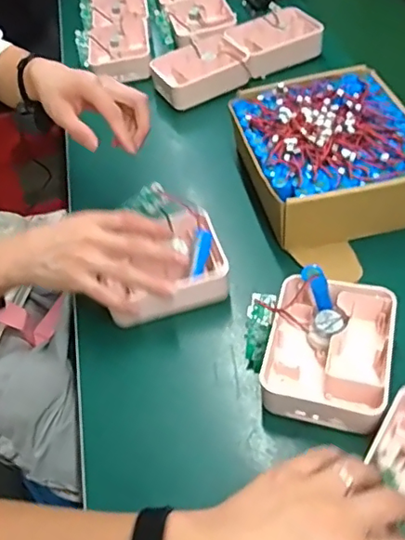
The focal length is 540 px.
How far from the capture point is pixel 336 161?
56.9cm

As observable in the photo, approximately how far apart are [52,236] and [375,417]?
0.332 metres

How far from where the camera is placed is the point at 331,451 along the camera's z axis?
0.377 metres

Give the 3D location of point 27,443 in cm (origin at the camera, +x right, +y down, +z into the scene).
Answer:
(-22.0, 21.7, 65.6)

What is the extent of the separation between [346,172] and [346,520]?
0.345 meters

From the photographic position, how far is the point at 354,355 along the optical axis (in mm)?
497

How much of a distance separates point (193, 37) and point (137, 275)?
49.3 cm

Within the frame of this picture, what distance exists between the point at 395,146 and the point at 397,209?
66 mm

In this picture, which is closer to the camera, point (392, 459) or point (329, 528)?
point (329, 528)

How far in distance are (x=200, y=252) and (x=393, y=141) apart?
0.777 feet

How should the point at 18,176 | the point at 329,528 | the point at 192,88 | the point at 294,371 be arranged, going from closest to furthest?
the point at 329,528
the point at 294,371
the point at 192,88
the point at 18,176

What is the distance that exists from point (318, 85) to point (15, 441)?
577 mm

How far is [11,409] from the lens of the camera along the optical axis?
65.2cm

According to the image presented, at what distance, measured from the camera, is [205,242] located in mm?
535

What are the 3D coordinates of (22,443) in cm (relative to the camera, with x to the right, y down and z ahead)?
(-22.8, 21.9, 66.0)

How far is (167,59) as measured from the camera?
83.4 cm

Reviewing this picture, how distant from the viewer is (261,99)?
0.658 metres

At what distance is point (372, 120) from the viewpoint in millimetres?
609

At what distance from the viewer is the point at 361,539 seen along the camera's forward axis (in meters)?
0.322

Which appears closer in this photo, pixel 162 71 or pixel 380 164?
pixel 380 164

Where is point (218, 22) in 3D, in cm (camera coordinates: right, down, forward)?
(2.3, -39.8, 88.1)

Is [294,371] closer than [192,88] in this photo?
Yes

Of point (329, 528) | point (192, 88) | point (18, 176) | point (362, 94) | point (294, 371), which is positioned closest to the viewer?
point (329, 528)
